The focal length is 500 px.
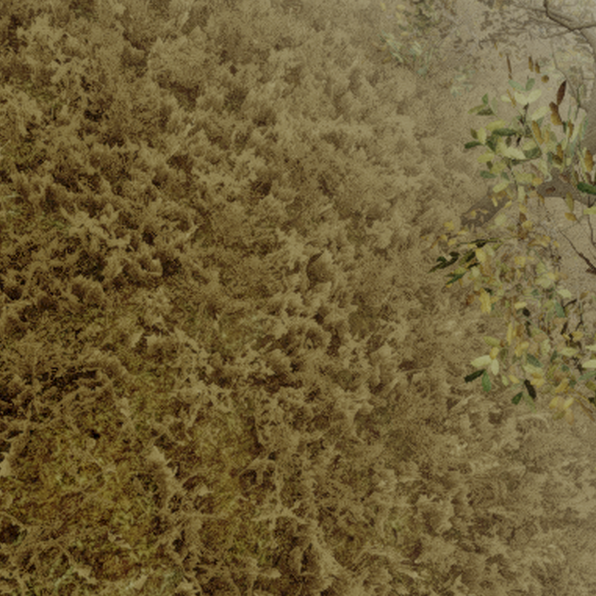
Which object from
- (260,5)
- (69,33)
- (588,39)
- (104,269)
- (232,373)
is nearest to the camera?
(104,269)

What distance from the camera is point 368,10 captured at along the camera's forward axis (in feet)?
27.0

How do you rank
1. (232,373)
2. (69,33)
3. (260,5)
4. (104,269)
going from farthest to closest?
(260,5), (69,33), (232,373), (104,269)

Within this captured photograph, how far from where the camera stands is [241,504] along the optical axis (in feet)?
15.2

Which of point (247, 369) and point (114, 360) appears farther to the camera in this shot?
point (247, 369)

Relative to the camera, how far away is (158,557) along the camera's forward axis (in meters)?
4.26

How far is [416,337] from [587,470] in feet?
8.38

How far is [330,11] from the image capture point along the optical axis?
7.44m

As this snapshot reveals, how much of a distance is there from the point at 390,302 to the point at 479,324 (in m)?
1.53

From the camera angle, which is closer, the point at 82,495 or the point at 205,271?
the point at 82,495

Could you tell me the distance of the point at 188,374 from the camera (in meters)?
4.91

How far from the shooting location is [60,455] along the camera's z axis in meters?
4.29

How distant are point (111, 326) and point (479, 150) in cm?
619

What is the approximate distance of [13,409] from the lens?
4304mm

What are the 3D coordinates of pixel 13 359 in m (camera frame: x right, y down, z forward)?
(-2.14, 0.45, 4.16)

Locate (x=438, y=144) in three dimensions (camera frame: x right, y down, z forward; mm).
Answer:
(2162, -2340, 7311)

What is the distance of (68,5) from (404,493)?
21.1ft

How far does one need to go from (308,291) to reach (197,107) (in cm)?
274

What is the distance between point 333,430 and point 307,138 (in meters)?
3.69

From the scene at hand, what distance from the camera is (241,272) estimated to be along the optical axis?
5.34 meters

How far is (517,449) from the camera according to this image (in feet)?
19.8

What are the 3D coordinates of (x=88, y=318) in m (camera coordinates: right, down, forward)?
(-1.84, 0.17, 4.78)

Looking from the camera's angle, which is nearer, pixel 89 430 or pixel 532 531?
pixel 89 430
